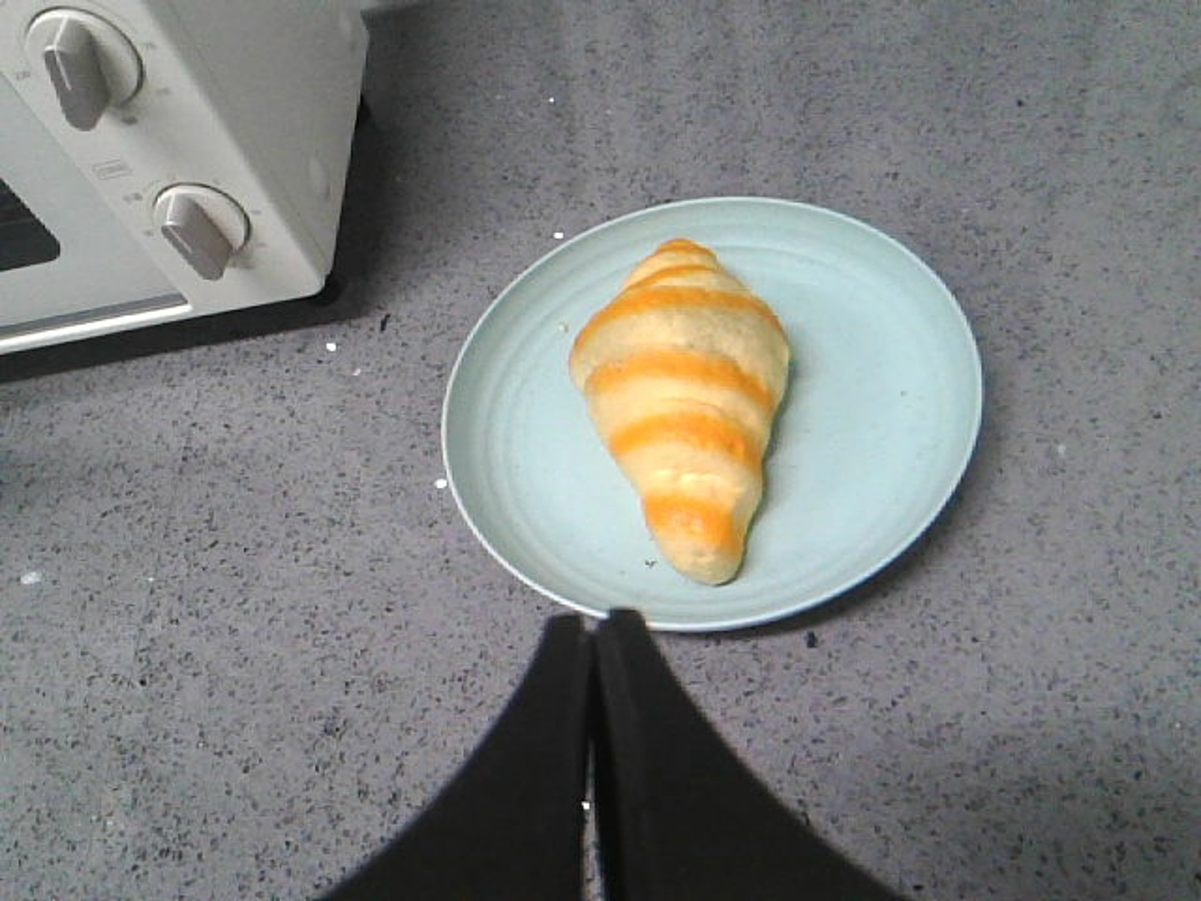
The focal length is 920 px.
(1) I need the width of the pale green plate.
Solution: Maybe 19.8 centimetres.
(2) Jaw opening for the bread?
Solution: 7.4 centimetres
